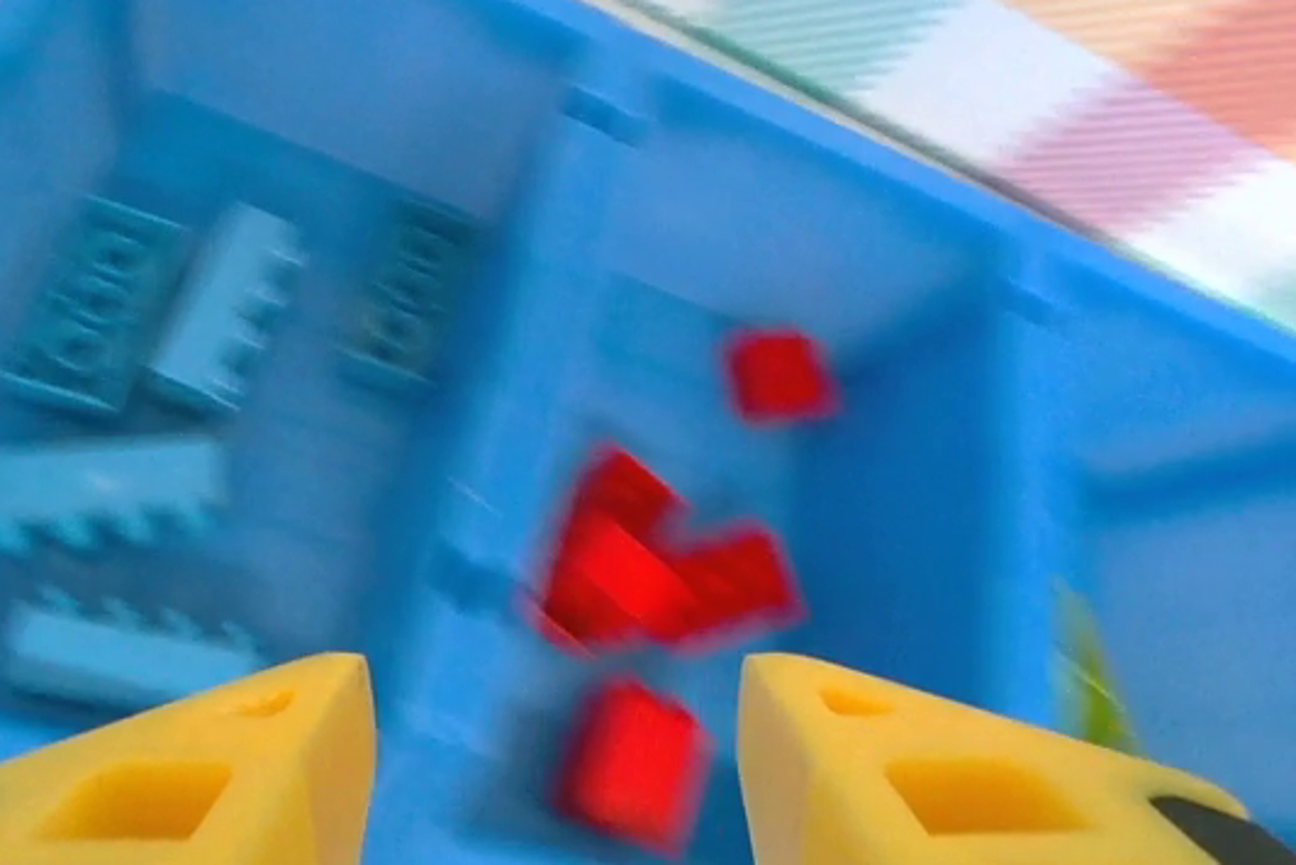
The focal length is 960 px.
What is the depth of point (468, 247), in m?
0.347
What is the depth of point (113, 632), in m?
0.252
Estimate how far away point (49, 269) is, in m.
0.294
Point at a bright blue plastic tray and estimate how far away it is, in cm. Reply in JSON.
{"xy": [213, 35], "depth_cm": 31.2}
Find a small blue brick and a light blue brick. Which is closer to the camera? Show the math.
Small blue brick: at (235, 296), depth ≈ 29.6 cm
Light blue brick: at (137, 490), depth ≈ 26.4 cm
Compare the depths: 26.4 < 29.6
Closer to the camera: light blue brick
